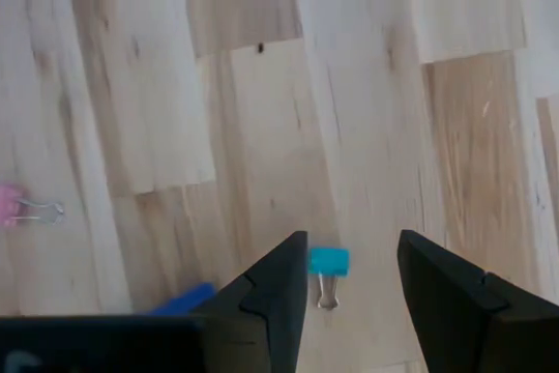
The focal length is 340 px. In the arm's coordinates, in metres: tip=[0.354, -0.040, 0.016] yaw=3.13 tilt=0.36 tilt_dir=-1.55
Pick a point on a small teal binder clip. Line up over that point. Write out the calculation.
Small teal binder clip: pixel (327, 262)
Going straight down, the gripper lands at: (354, 234)
Gap right in the image ≈ -0.011 m
Gap up in the image ≈ -0.010 m
Image right, in the arm's axes = (cos(yaw), sin(yaw)) = (cos(3.13), sin(3.13)) = (-1.000, 0.012)
Image up, in the arm's axes = (-sin(yaw), cos(yaw)) = (-0.012, -1.000)
Move = gap right · image right + gap up · image up = -0.011 · (-1.000, 0.012) + (-0.010) · (-0.012, -1.000) = (0.011, 0.010) m
Goal = tip + move = (0.354, -0.040) + (0.011, 0.010) = (0.365, -0.030) m
Length of the move = √(0.011² + 0.010²) = 0.015 m
Already lined up (within 0.02 m)? 0.015 < 0.02, so yes
